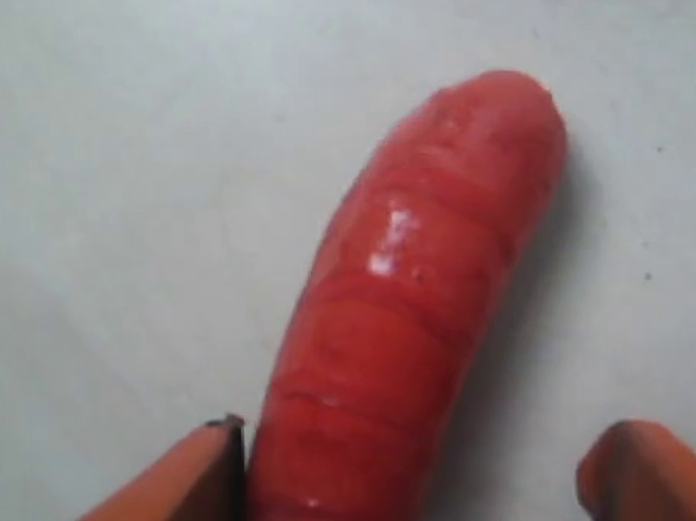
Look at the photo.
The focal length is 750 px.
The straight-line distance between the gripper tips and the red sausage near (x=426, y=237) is 1.6 inches.
